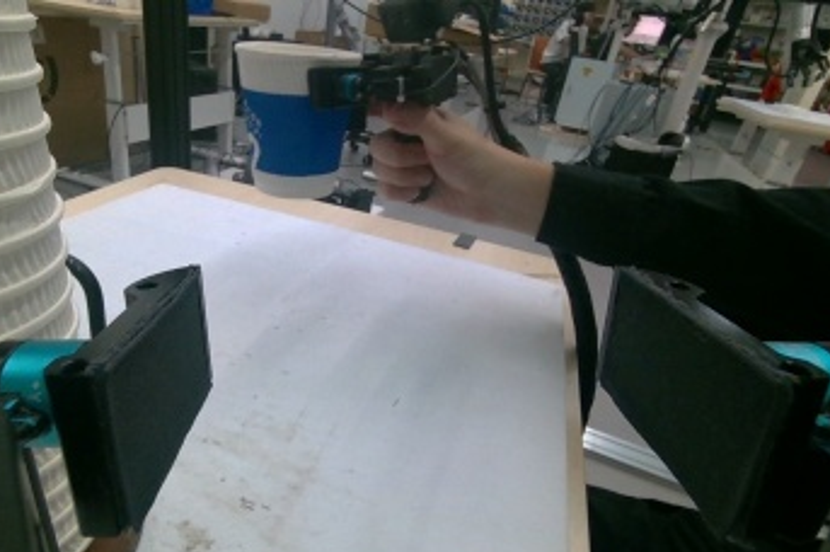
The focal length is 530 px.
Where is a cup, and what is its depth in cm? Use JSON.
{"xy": [296, 131], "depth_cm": 33.0}
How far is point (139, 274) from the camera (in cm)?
46.7
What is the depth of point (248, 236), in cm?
57.0
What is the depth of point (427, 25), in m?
0.356
